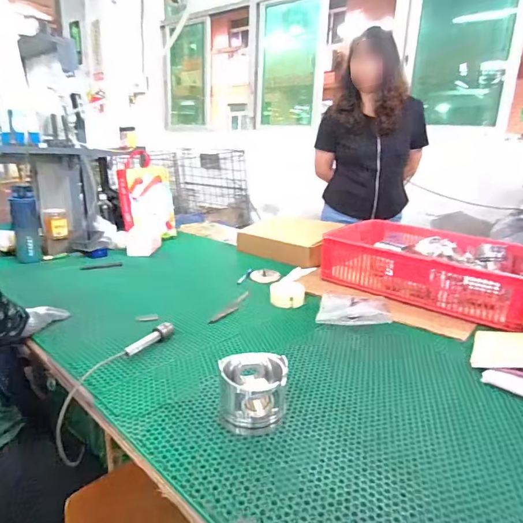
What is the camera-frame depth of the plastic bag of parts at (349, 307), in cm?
104.4
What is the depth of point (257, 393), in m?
0.642
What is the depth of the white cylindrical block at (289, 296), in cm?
116.9
